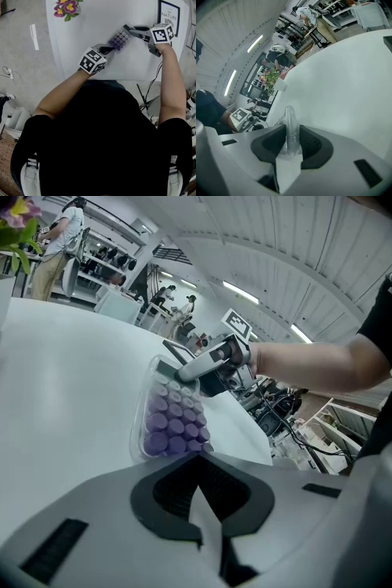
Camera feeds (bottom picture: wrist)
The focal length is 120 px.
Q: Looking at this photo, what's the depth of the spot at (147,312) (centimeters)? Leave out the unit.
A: 275.2
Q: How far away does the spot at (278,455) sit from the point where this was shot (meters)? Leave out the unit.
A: 1.718
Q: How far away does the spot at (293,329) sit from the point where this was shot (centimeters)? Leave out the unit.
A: 210.3
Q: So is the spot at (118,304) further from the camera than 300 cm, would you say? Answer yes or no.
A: no
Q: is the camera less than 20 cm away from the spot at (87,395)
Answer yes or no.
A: yes
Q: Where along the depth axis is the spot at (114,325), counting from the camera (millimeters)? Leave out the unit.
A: 251
